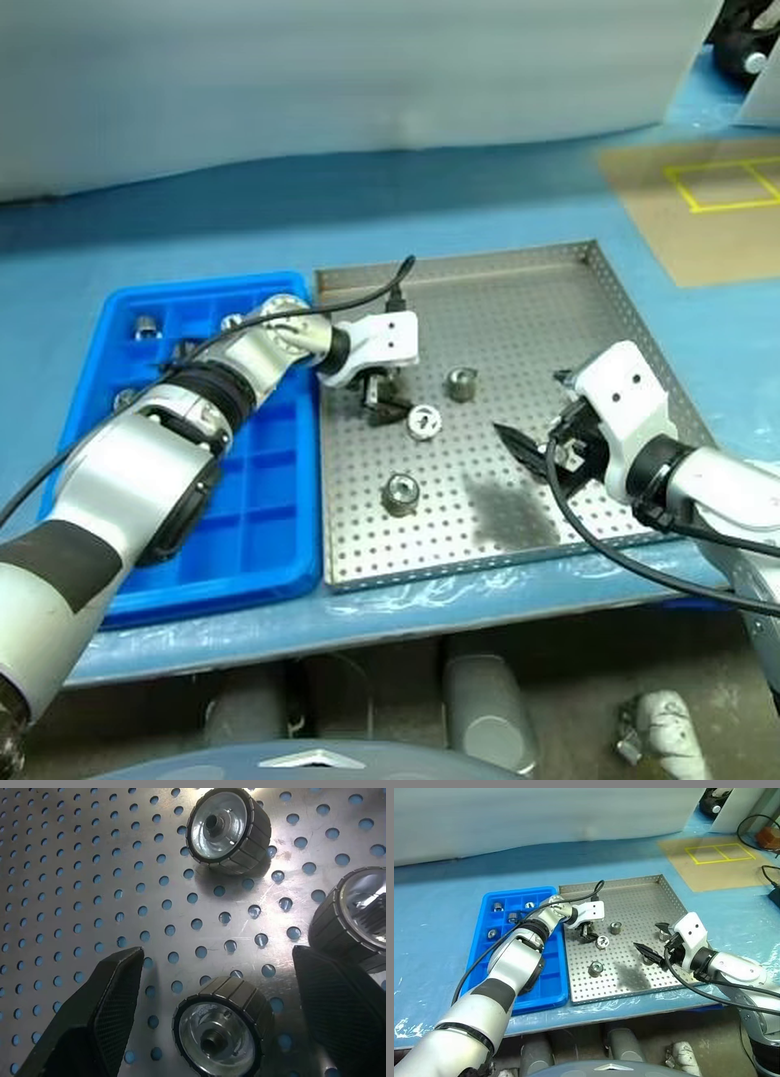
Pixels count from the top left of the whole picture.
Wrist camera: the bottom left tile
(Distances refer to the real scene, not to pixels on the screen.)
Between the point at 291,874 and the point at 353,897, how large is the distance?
0.039m

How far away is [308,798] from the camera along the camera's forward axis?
0.124 metres

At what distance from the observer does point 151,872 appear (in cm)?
14.3

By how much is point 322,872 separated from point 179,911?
7.4 centimetres

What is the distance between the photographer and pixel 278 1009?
0.105 metres

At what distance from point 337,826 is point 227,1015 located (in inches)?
4.18

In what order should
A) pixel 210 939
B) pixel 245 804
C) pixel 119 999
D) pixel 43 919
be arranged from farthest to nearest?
pixel 43 919, pixel 210 939, pixel 245 804, pixel 119 999

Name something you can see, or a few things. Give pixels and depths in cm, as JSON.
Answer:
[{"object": "roller", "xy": [220, 1028], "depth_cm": 8.7}]

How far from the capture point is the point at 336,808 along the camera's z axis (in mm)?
119

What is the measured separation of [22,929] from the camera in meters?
0.167

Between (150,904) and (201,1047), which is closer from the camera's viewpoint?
(201,1047)

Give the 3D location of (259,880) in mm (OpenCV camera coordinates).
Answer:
(34, -28, 122)

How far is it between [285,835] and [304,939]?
5.6 cm

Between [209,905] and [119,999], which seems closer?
[119,999]

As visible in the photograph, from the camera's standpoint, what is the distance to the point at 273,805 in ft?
0.423

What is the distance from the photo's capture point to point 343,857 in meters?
0.113

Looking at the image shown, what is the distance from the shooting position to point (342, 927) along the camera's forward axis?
8.1 cm

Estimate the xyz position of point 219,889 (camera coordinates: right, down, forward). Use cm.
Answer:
(1.4, -2.4, 12.8)
